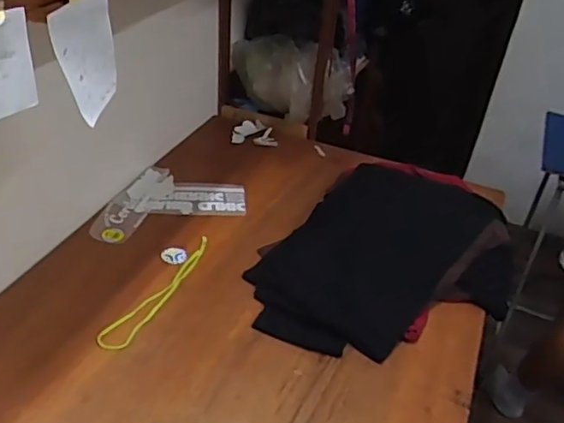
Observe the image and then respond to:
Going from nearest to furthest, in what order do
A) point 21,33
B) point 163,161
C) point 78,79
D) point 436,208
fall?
1. point 21,33
2. point 78,79
3. point 436,208
4. point 163,161

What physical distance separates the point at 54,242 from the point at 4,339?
10.24 inches

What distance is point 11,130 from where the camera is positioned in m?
1.03

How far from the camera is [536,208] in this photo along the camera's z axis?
2.35 meters

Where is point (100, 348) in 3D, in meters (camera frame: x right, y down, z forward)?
(-0.335, 0.252, 1.039)

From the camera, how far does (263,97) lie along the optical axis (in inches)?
70.99

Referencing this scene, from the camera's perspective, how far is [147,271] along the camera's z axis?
1.25m

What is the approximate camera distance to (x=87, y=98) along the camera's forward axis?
71.7 centimetres

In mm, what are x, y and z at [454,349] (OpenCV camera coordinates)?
(329, 266, 1138)

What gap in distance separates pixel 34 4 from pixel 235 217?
87.0cm

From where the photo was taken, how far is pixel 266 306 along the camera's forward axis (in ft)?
3.82

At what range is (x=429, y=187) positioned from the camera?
4.375ft

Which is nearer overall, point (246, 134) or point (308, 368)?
point (308, 368)

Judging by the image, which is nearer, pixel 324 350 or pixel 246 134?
pixel 324 350

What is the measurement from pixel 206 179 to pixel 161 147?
0.576 feet

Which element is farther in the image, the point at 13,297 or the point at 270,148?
the point at 270,148

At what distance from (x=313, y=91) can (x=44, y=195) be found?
89.3 cm

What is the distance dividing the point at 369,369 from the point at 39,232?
713 mm

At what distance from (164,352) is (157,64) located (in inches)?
31.94

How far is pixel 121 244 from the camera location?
1.31 m

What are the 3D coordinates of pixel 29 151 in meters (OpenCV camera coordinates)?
(-0.486, -0.115, 1.077)

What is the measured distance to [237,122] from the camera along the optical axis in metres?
1.84

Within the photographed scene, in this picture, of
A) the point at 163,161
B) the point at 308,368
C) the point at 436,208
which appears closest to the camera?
the point at 308,368
